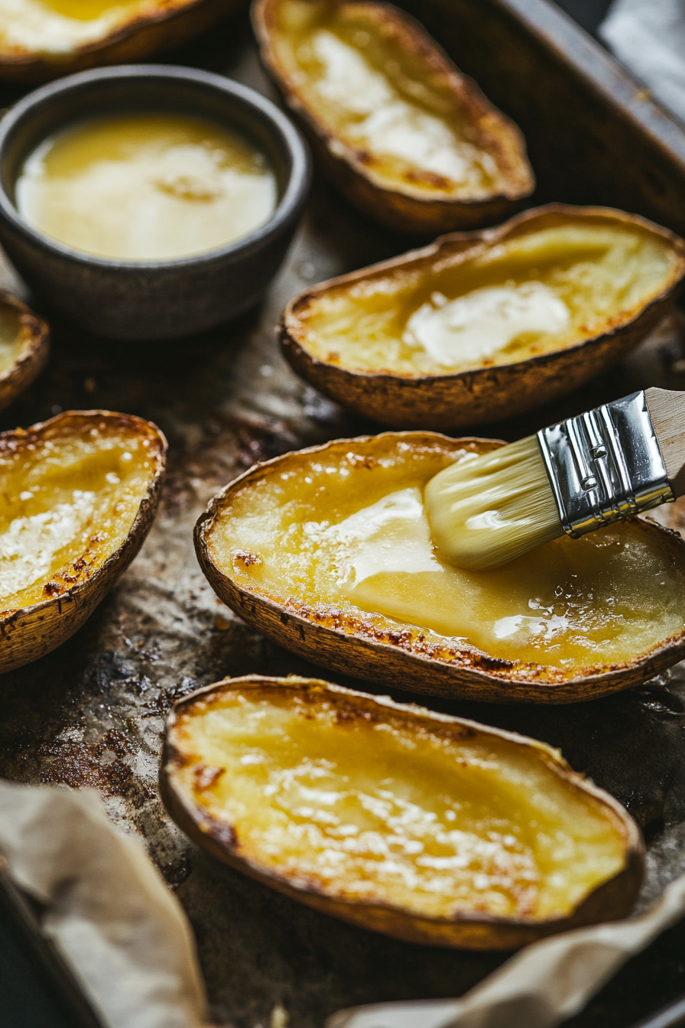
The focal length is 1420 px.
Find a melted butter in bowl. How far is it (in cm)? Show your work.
Pixel: (147, 186)
Edges: (15, 186), (277, 186)
Size in pixels = 277 − 15 = 262 px
Real size ≈ 7.9 cm
Distance from the camera = focal length × real size ÷ size in pixels = 1420 × 7.9 ÷ 262 = 42.8 cm
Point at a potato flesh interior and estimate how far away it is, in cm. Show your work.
Pixel: (395, 806)
Edges: (183, 750), (621, 868)
Size in pixels = √((621 − 183)² + (868 − 750)²) = 454 px
Real size ≈ 10.3 cm
Distance from the camera = focal length × real size ÷ size in pixels = 1420 × 10.3 ÷ 454 = 32.2 cm
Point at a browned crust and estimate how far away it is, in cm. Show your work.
Pixel: (389, 914)
Edges: (163, 766), (631, 906)
Size in pixels = √((631 − 163)² + (906 − 766)²) = 488 px
Real size ≈ 10.6 cm
Distance from the camera = focal length × real size ÷ size in pixels = 1420 × 10.6 ÷ 488 = 30.8 cm
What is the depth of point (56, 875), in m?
0.305
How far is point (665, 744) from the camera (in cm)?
36.0
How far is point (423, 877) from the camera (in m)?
0.312
